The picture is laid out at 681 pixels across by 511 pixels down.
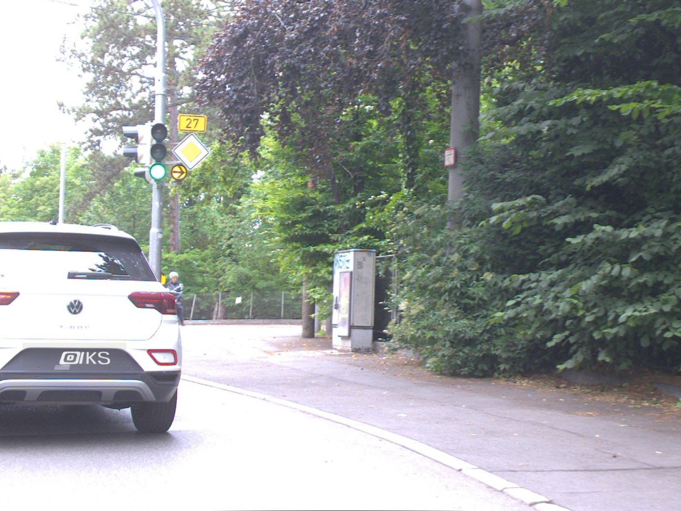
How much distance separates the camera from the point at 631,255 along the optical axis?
519 inches

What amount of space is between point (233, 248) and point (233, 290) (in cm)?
176

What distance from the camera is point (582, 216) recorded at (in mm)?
13949

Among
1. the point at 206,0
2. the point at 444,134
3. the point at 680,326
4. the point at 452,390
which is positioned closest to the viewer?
the point at 680,326

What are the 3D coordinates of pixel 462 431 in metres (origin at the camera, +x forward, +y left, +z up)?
(11.40, -0.95, -1.36)

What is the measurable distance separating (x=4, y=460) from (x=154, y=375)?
111cm

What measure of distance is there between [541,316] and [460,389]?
115cm

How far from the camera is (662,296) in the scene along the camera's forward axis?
13.0 metres

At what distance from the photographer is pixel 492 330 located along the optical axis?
1530 cm

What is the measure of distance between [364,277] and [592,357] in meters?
5.95

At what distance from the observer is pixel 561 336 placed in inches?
563

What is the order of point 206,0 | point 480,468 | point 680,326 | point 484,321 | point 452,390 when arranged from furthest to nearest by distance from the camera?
point 206,0 > point 484,321 > point 452,390 > point 680,326 > point 480,468

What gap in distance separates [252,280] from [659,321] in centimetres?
4387

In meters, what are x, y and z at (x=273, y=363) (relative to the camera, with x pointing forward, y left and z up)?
(18.00, 0.83, -1.32)

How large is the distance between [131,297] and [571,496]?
317cm

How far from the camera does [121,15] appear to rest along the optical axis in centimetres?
5580

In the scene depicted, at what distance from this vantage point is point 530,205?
1423 centimetres

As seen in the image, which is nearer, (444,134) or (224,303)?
(444,134)

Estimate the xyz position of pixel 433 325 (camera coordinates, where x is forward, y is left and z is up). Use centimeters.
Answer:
(1586, -102, -75)

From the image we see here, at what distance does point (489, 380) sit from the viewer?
1547cm

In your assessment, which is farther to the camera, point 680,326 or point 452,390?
point 452,390

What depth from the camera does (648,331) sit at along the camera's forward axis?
13.0 metres
